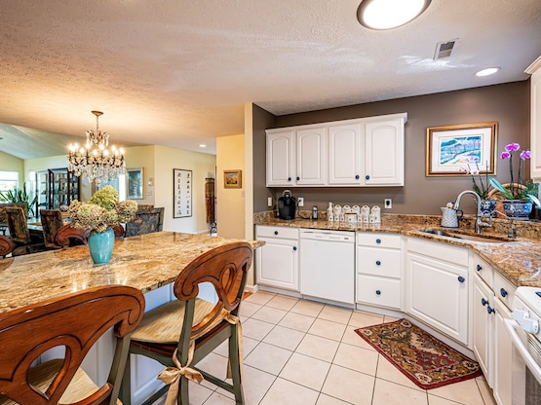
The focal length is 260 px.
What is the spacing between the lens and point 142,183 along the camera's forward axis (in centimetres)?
622

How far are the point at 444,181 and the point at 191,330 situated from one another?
2.96 metres

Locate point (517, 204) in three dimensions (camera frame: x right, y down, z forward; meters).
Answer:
(2.00, 0.02, 2.12)

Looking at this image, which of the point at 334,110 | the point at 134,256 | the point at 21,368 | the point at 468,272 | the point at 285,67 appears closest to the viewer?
the point at 21,368

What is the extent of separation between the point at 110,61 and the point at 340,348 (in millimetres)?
3016

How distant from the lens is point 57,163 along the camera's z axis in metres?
7.87

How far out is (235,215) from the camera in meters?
5.09

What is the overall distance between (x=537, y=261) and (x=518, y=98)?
77.2 inches

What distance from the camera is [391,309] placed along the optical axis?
2579 millimetres

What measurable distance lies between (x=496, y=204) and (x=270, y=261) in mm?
2312

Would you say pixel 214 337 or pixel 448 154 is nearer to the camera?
pixel 214 337

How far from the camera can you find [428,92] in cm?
284

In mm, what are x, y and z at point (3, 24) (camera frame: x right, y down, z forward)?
(-1716, -1143, 1638)

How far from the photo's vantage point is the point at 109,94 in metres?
2.88

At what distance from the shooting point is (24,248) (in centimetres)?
363

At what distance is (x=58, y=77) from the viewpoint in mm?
2419

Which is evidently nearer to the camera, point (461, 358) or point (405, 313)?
point (461, 358)

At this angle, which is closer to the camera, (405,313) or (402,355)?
(402,355)

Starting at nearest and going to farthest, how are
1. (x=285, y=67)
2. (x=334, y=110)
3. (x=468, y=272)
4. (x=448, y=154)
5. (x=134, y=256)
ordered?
(x=134, y=256) < (x=468, y=272) < (x=285, y=67) < (x=448, y=154) < (x=334, y=110)

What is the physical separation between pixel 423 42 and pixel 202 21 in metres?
1.55

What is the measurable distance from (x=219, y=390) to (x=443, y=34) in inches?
110

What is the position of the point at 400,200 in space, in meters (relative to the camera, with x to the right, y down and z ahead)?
(1.53, -0.03, 3.06)

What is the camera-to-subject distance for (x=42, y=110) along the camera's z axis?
133 inches
